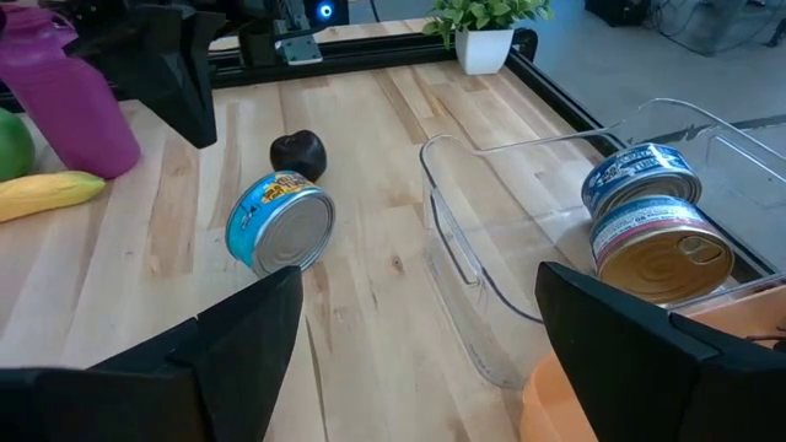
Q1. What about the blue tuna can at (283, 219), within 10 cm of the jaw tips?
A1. no

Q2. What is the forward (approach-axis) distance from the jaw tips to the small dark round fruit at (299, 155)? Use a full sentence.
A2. The remaining forward travel before the fingers are even with the small dark round fruit at (299, 155) is 28.6 cm.

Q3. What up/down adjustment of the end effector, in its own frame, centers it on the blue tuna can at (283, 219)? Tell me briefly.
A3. It's 4.6 cm down in the gripper's frame.

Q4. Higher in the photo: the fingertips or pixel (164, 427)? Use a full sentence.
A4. In the photo, the fingertips appear higher than pixel (164, 427).

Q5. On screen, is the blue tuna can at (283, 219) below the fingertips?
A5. No.

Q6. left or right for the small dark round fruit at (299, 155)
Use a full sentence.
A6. To bring the tool in line with the small dark round fruit at (299, 155), nudge it left.

